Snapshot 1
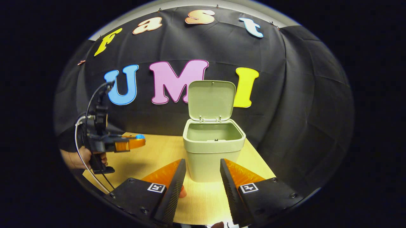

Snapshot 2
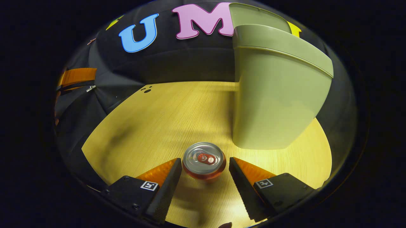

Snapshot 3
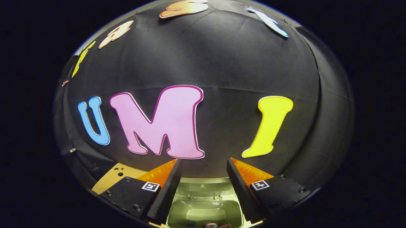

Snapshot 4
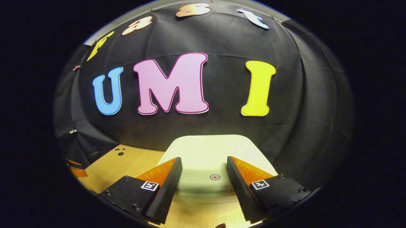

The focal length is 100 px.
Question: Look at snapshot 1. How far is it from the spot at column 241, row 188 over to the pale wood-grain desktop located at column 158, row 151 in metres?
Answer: Roughly 0.643 m

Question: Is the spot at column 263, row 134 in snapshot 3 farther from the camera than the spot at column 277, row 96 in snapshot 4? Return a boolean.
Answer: False

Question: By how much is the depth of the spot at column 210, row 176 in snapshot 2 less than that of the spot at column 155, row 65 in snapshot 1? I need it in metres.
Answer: 0.367 m

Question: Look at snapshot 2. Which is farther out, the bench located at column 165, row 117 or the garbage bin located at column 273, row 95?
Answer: The bench

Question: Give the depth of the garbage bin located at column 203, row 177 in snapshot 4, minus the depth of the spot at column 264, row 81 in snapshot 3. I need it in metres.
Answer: -0.125 m

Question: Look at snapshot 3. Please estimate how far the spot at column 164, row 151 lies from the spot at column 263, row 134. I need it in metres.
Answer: Roughly 0.379 m

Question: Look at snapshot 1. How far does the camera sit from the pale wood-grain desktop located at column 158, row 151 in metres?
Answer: Roughly 0.583 m

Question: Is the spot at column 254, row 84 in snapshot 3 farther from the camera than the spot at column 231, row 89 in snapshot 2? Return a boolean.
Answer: False

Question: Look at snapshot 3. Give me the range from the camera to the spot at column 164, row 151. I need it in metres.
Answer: Roughly 0.354 m

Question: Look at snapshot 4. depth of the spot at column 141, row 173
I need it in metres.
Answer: Roughly 0.386 m

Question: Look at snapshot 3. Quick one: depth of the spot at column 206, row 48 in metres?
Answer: Roughly 0.216 m

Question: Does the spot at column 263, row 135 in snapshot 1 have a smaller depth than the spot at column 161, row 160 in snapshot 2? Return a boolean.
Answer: False

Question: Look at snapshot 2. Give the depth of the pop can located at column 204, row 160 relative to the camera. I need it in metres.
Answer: Roughly 0.114 m

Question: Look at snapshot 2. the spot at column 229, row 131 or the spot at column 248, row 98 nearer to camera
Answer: The spot at column 248, row 98

